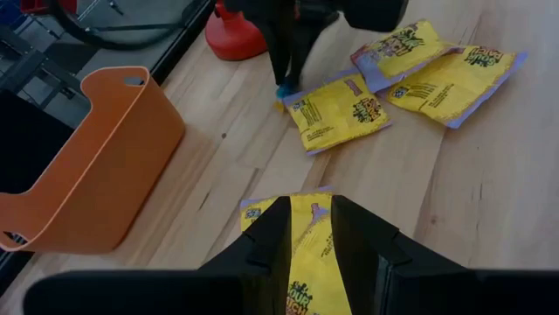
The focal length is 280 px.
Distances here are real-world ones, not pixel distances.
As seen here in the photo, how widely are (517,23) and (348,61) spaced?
0.476ft

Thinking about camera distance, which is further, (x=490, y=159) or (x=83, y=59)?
(x=83, y=59)

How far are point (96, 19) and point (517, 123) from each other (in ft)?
13.659

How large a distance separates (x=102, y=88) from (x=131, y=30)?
10.213ft

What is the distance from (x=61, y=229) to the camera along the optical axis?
0.236 meters

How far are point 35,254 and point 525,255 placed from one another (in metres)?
0.480

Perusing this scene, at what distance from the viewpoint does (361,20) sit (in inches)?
8.18

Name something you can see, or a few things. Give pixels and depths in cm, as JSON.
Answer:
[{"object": "yellow packet", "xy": [305, 276], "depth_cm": 19.3}]

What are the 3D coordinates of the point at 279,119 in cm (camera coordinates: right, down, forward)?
(-0.1, -4.2, 29.4)

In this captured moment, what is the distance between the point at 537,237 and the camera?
6.46 inches

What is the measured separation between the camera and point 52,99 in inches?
98.24

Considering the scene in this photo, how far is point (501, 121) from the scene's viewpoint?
0.205 metres

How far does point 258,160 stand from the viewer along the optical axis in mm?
277

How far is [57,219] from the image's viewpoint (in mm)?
229

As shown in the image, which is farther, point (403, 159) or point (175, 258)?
point (175, 258)

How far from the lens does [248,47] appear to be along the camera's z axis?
36.0 cm

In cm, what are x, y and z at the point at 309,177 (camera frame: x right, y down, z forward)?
(2.4, 1.5, 24.5)

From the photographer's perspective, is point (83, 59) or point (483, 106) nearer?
point (483, 106)
